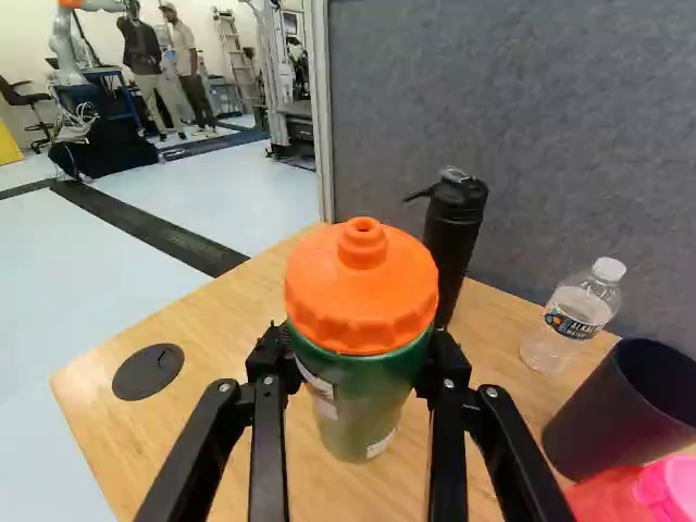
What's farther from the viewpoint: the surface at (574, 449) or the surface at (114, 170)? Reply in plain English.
The surface at (114, 170), I'd say.

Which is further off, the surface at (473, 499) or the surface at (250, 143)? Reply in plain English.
My answer is the surface at (250, 143).

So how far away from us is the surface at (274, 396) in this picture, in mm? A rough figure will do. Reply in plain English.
115 mm from the camera.

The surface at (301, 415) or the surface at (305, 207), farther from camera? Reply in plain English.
The surface at (305, 207) sits farther back.

